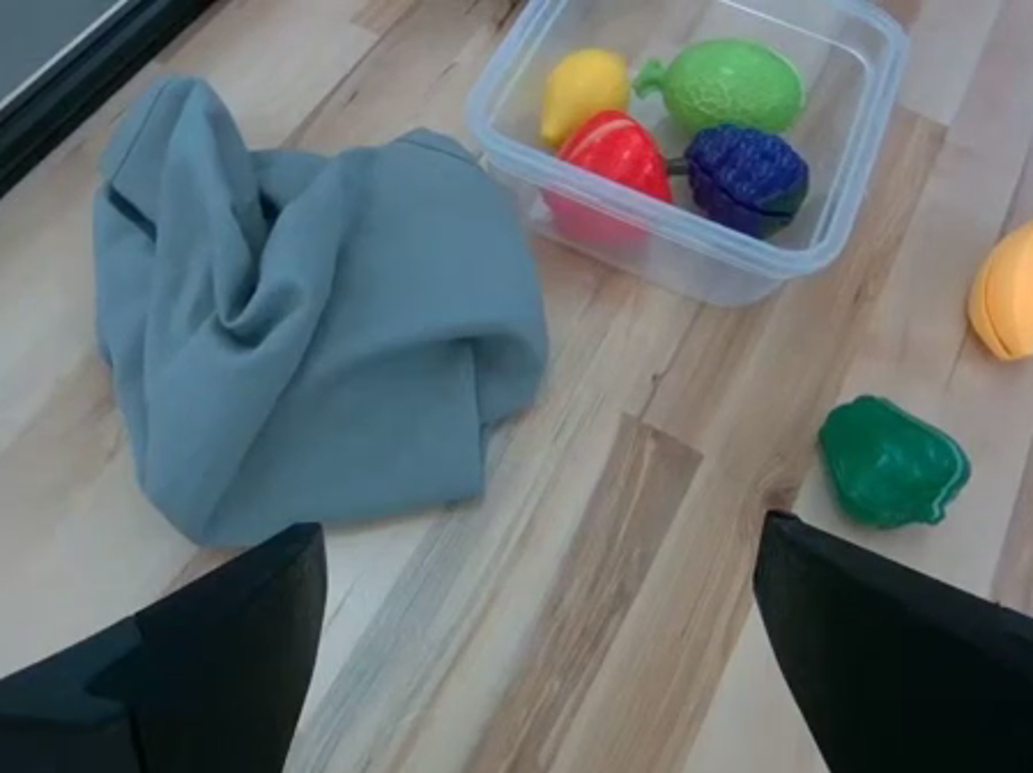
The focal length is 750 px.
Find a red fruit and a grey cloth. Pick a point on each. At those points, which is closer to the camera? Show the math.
Red fruit: at (610, 148), depth: about 33.4 cm
Grey cloth: at (325, 330), depth: about 29.2 cm
Comparison: 29.2 < 33.4
Answer: grey cloth
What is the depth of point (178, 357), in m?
0.280
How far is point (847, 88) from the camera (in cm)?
37.5
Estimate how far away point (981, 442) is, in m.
0.344
